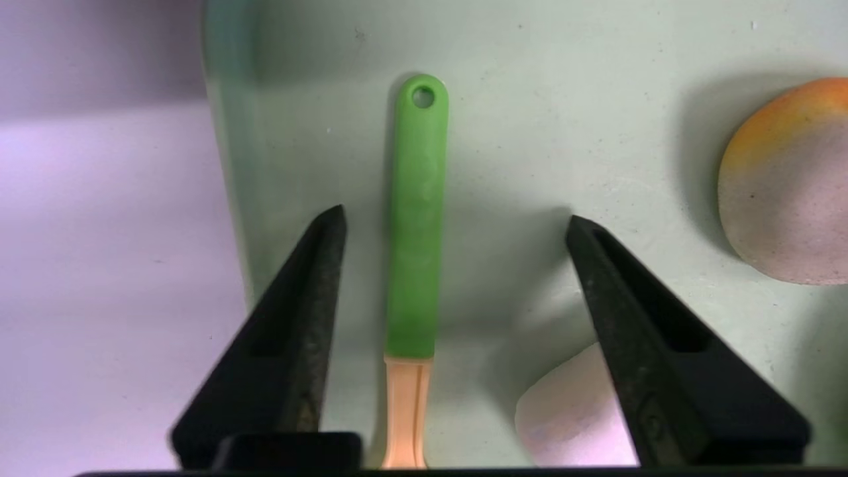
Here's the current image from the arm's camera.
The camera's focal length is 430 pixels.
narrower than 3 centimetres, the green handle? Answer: Yep.
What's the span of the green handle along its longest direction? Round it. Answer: 8 centimetres.
